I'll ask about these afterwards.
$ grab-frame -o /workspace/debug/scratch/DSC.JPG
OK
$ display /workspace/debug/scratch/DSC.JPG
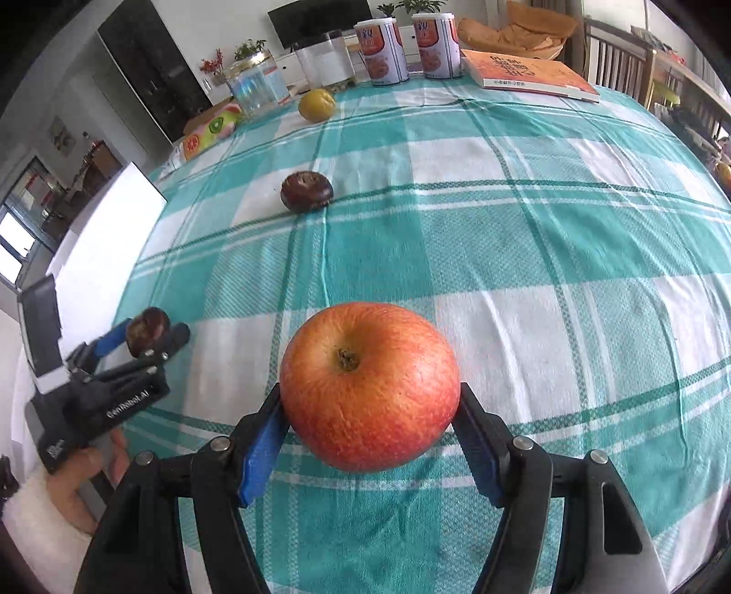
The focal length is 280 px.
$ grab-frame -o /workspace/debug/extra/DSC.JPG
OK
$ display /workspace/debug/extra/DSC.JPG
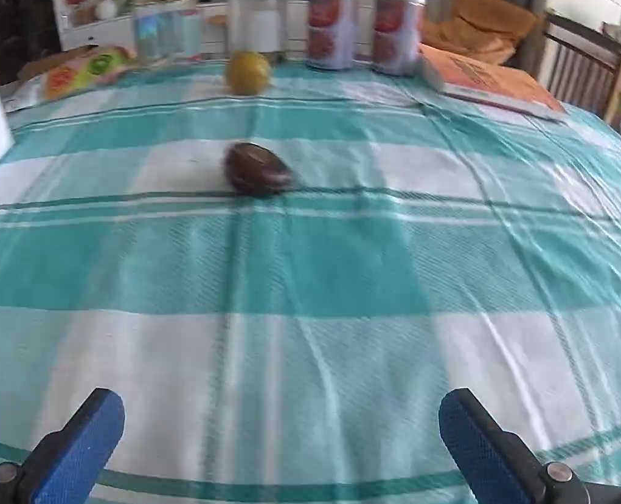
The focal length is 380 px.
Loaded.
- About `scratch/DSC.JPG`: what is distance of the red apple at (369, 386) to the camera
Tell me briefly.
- Looks like 2.9 inches.
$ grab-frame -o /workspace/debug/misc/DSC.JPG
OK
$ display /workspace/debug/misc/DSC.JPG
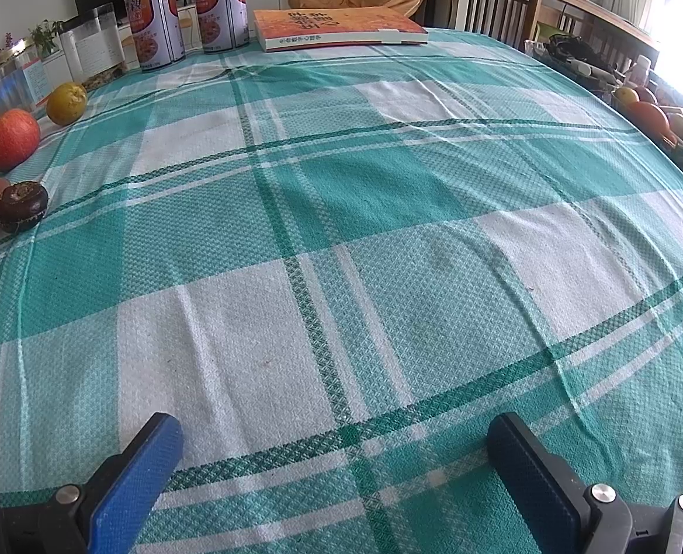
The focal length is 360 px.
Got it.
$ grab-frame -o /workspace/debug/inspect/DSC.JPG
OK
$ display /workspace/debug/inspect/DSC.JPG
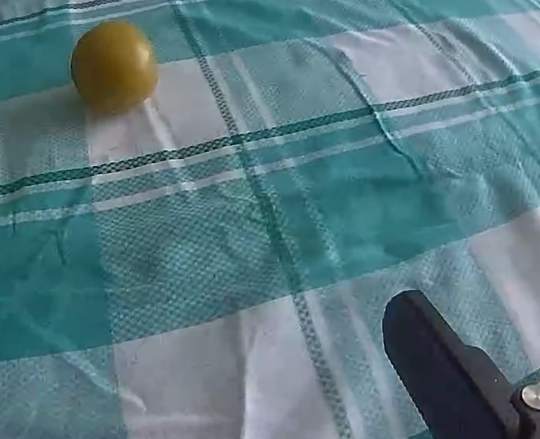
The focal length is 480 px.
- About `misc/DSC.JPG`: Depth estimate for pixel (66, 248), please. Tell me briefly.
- Maybe 6.2 inches.
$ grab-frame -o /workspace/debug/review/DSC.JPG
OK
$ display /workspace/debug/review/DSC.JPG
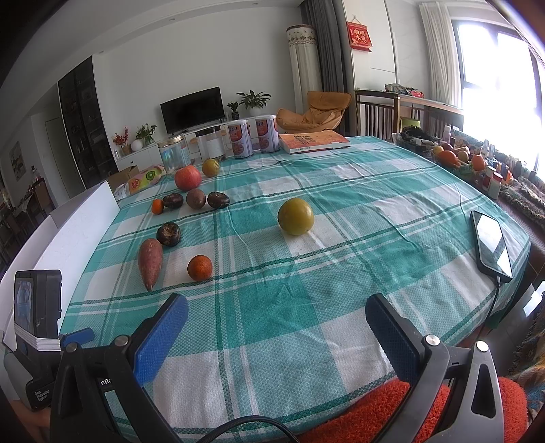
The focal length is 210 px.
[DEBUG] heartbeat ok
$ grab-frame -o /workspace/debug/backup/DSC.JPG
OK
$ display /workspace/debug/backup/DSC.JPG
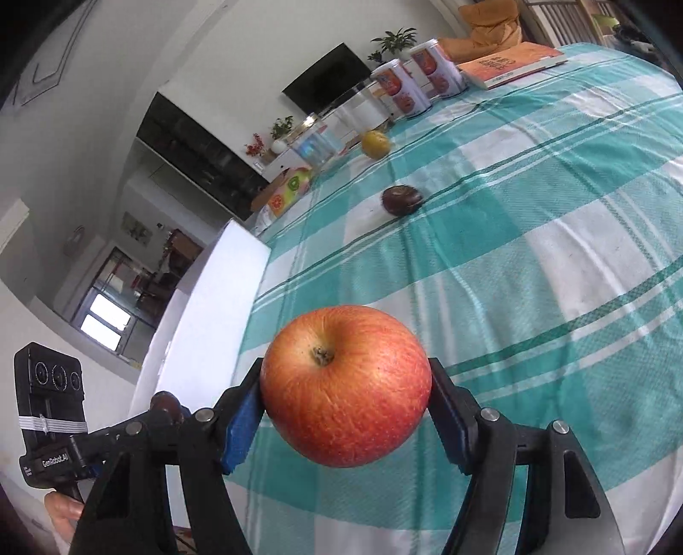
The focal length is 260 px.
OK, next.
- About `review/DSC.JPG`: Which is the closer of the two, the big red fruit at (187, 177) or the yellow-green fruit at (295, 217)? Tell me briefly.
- The yellow-green fruit, I think.
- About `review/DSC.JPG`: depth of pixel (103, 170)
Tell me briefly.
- Somewhere near 90.7 inches.
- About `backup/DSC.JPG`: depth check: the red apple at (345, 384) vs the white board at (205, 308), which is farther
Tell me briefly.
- The white board is farther.
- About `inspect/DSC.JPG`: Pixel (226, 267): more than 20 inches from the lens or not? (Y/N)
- N.
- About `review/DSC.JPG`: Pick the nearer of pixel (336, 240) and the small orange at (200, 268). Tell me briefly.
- The small orange at (200, 268) is in front.
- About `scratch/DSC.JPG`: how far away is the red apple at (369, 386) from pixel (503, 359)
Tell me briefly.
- Around 3.6 inches.
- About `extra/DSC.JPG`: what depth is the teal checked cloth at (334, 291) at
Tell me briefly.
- Roughly 7.0 inches from the viewpoint.
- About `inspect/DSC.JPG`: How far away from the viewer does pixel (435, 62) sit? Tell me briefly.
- I'd estimate 12.1 inches.
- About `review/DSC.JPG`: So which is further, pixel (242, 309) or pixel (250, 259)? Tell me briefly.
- It's pixel (250, 259).
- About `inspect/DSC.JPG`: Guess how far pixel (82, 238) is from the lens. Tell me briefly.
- Roughly 8.3 inches.
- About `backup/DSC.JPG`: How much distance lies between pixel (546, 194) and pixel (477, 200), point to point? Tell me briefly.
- Close to 2.6 inches.
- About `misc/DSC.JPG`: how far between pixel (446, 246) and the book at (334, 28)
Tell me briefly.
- ~13.7 inches
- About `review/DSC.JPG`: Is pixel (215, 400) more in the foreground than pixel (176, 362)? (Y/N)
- Y.
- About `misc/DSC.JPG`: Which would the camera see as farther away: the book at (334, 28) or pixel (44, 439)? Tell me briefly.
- the book at (334, 28)
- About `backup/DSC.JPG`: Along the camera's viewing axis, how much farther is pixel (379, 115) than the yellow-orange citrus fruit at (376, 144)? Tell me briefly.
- 2.6 inches behind.
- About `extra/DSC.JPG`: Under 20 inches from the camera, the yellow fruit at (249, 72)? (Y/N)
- Y.
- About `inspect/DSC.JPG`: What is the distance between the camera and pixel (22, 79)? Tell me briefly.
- 10.7 inches from the camera.
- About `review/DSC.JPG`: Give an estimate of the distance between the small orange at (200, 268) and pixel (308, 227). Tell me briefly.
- The distance is about 5.8 inches.
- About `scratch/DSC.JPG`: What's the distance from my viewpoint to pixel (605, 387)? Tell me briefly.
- 4.3 inches or so.
